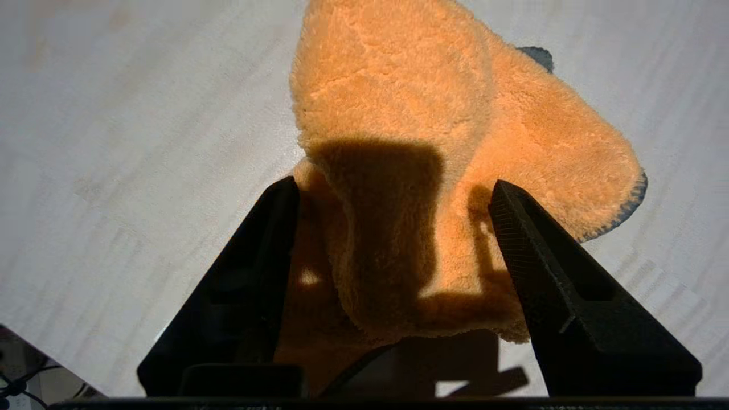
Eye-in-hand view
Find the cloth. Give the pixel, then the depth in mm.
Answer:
(x=410, y=142), 116mm
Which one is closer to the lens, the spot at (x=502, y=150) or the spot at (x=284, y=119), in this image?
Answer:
the spot at (x=502, y=150)
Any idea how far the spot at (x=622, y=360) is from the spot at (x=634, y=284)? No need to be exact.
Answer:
147mm
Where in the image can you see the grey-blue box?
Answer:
I don't see a grey-blue box.
